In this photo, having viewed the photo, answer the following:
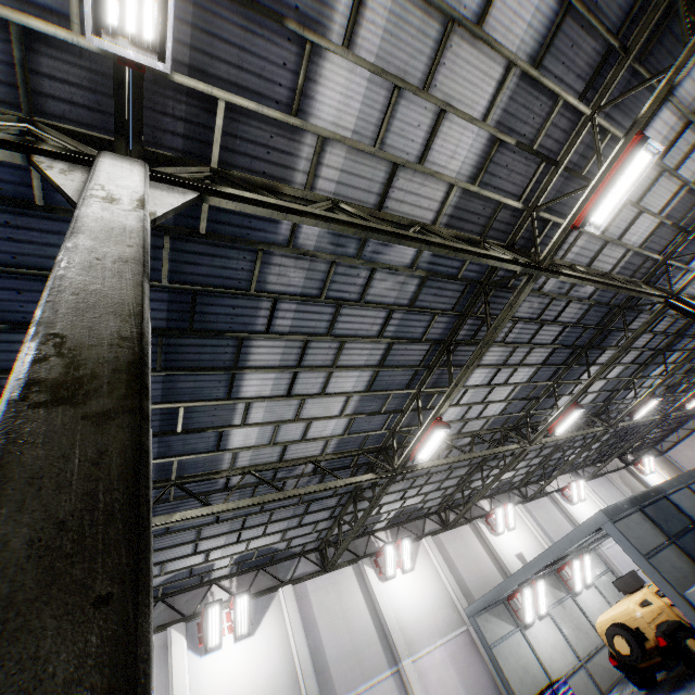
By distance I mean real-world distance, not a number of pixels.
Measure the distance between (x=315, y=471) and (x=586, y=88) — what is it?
11650 mm

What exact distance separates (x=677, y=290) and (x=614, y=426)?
1079cm

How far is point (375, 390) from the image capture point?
10.0 metres

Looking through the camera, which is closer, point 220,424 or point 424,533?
point 220,424

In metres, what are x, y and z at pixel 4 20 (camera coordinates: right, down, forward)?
(-3.39, -3.24, 3.44)

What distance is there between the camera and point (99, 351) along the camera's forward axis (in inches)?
57.2

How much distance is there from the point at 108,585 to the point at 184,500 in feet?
34.2

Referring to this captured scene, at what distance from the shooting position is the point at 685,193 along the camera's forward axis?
9859 mm

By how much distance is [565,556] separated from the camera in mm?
12688

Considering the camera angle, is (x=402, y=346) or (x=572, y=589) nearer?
(x=402, y=346)

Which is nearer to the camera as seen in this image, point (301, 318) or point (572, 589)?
point (301, 318)

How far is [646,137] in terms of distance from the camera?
580cm

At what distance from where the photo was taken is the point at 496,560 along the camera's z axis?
19.0 m

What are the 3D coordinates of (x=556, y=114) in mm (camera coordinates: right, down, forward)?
(3957, -4409, 6578)

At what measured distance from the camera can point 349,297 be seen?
7.43 metres

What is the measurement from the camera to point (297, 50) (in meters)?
4.48

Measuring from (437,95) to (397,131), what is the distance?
0.79 metres

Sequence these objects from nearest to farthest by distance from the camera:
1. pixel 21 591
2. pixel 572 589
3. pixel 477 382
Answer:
pixel 21 591 → pixel 477 382 → pixel 572 589

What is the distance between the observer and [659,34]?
247 inches

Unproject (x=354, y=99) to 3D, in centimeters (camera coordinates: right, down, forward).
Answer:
(10, -363, 509)

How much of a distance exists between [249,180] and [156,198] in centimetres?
193

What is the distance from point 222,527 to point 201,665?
16.3 ft

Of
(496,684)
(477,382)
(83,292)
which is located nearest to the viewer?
(83,292)
